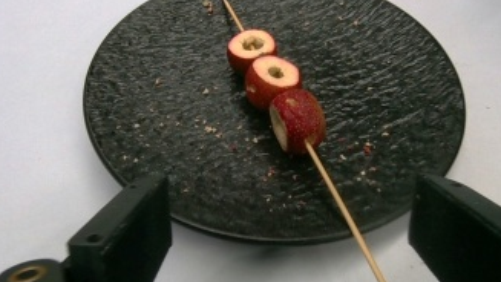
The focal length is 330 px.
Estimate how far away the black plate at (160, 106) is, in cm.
17.0
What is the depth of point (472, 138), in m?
0.196
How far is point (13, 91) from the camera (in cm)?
20.7
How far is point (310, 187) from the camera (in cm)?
16.1
